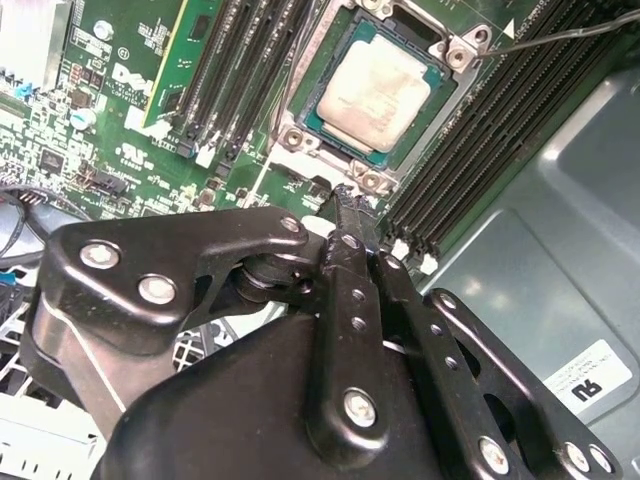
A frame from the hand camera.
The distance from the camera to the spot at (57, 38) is 174 mm.
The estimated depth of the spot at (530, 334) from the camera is 164 mm.
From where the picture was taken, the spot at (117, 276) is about 67 mm away.
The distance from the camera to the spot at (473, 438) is 66 mm.
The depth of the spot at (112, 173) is 215 mm.
